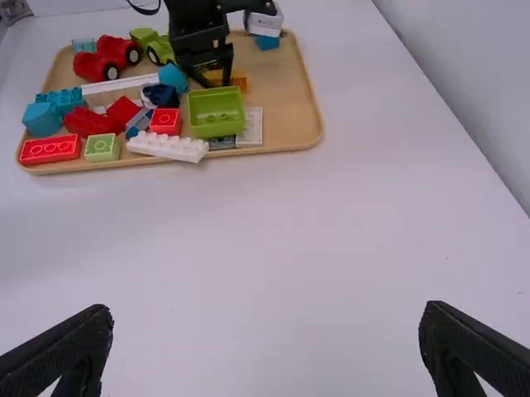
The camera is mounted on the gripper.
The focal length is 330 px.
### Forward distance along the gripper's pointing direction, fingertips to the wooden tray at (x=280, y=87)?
42.9 cm

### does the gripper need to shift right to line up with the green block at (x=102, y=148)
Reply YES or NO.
NO

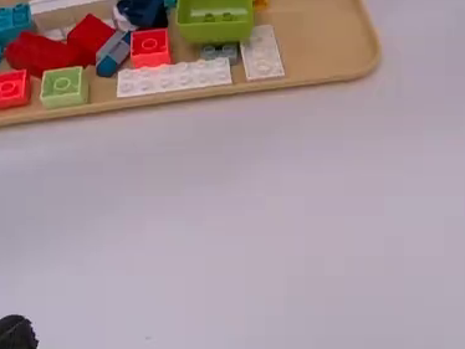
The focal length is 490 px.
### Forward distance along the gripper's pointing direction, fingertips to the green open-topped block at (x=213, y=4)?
39.1 cm

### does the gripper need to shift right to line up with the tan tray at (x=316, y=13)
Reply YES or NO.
YES

